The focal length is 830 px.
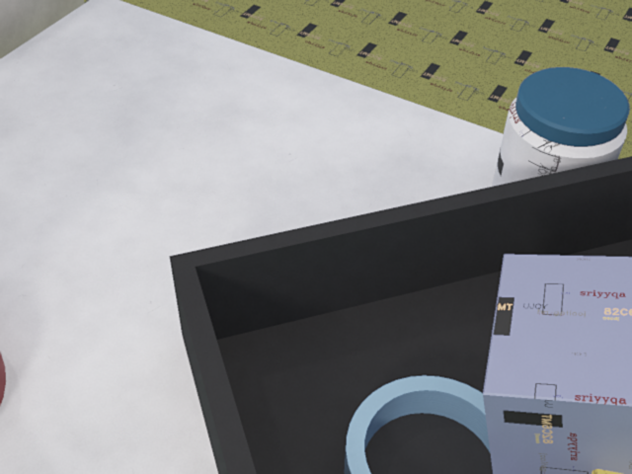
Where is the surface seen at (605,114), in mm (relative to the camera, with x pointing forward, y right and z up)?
(549, 192, 82)

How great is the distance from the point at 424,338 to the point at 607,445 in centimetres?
16.9

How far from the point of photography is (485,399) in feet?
1.243

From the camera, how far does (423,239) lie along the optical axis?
0.522 meters

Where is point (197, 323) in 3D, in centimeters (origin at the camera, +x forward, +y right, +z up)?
(44.5, -6.3, -4.6)

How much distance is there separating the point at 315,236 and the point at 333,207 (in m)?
0.128

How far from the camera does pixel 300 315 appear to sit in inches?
21.14

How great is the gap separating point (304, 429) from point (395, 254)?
12.3 centimetres

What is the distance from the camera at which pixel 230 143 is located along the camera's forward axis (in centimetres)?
66.8

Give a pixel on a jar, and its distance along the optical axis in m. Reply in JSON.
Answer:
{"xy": [561, 124], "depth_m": 0.540}

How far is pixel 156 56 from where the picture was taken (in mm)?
752

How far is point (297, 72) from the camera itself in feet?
2.423

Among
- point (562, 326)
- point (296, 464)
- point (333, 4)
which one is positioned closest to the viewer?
point (562, 326)

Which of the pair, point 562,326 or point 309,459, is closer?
point 562,326

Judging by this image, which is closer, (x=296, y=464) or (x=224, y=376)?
(x=224, y=376)

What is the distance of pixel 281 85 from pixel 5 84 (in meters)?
0.240

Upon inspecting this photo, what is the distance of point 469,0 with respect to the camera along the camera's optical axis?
215.7cm

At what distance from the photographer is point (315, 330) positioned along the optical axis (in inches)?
21.03
